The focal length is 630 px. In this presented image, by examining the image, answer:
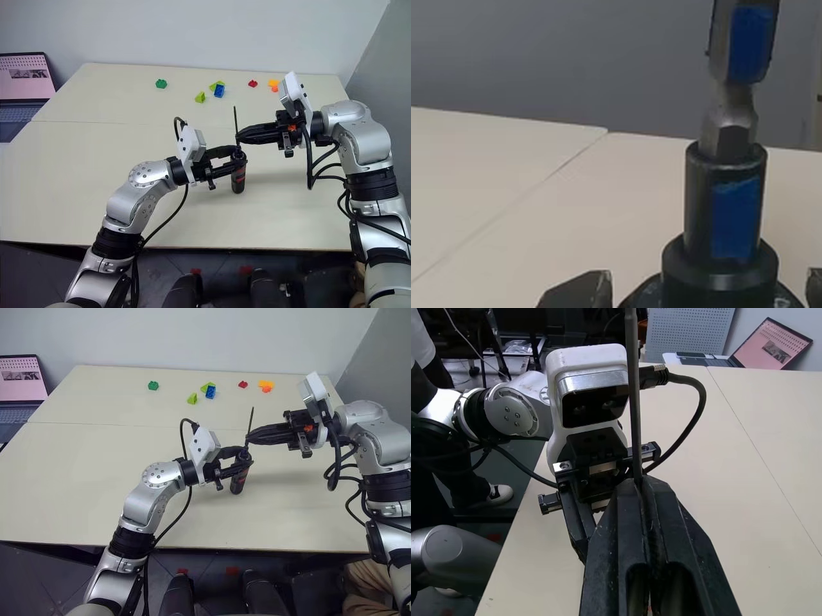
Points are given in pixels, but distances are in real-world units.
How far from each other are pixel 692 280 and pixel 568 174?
43.4 centimetres

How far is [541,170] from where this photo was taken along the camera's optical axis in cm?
52.0

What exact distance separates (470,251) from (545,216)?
60mm

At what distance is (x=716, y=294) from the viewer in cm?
7.6

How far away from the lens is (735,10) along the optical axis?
0.250 feet

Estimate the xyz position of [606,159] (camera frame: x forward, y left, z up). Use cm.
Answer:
(52.9, 0.7, -0.6)

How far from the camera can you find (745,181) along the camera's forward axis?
7.6 cm

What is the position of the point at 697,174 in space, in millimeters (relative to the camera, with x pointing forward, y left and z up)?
(78, -10, -3)

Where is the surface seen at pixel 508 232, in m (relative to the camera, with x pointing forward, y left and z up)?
(0.426, 0.072, -0.054)

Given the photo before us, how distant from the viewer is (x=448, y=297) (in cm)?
35.9

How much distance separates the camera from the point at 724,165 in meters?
0.076

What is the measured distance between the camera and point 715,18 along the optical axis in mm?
78

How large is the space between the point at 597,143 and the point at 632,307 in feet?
1.554

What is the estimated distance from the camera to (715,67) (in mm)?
77

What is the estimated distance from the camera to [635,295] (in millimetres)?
89
